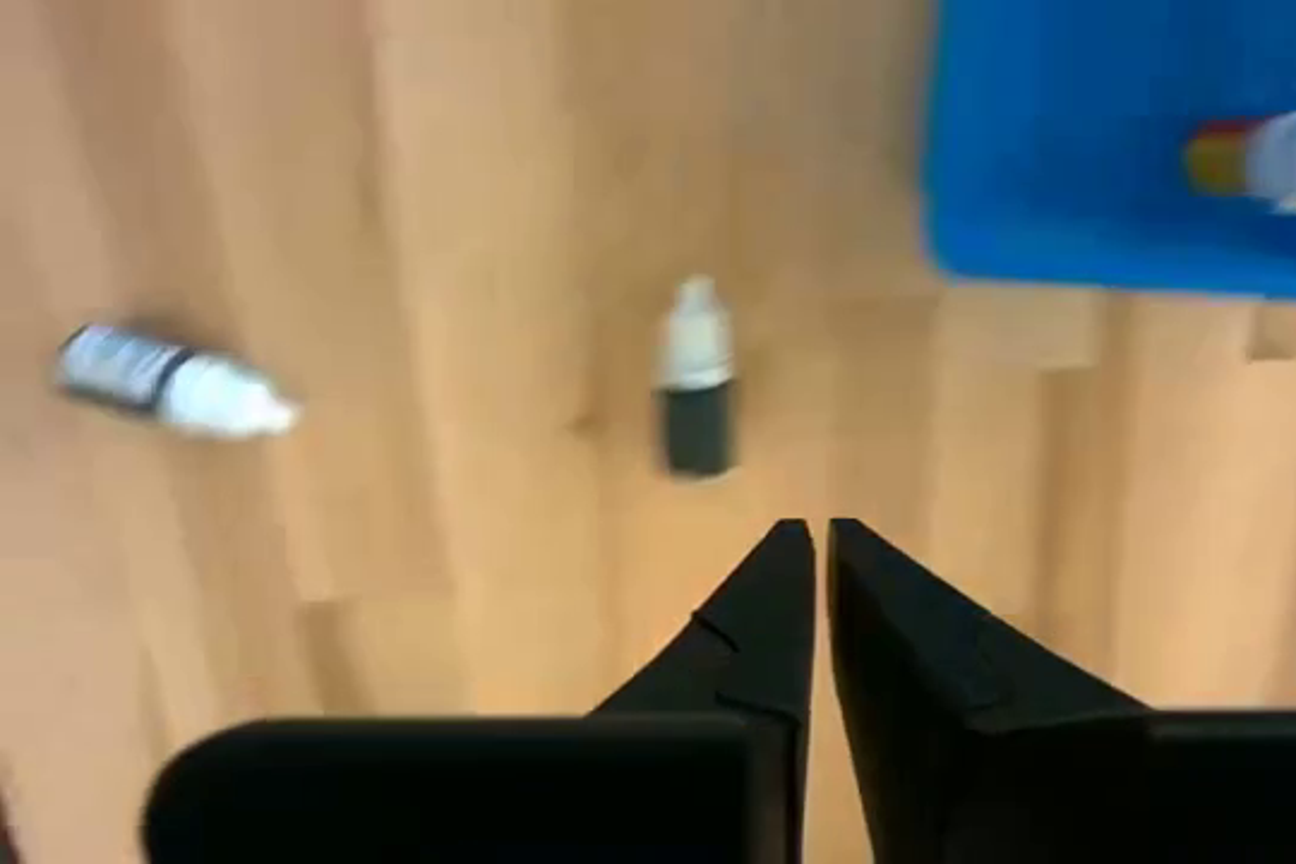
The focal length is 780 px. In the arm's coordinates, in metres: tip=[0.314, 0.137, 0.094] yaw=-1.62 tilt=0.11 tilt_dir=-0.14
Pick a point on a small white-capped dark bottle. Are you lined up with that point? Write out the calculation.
Small white-capped dark bottle: at (697, 406)
Going straight down, the gripper lands at: (797, 399)
Error right in the image: about -0.025 m
Error up in the image: about 0.002 m
Image right, in the arm's axes = (cos(yaw), sin(yaw)) = (cos(-1.62), sin(-1.62)) = (-0.049, -0.999)
Image up, in the arm's axes = (-sin(yaw), cos(yaw)) = (0.999, -0.049)
Move = error right * image right + error up * image up = -0.025 * (-0.049, -0.999) + 0.002 * (0.999, -0.049) = (0.003, 0.025) m
Target = tip + move = (0.314, 0.137) + (0.003, 0.025) = (0.317, 0.162) m
Distance to move = sqrt(0.003^2 + 0.025^2) = 0.025 m
Lined up (within 0.02 m)? 0.025 >= 0.02, so no
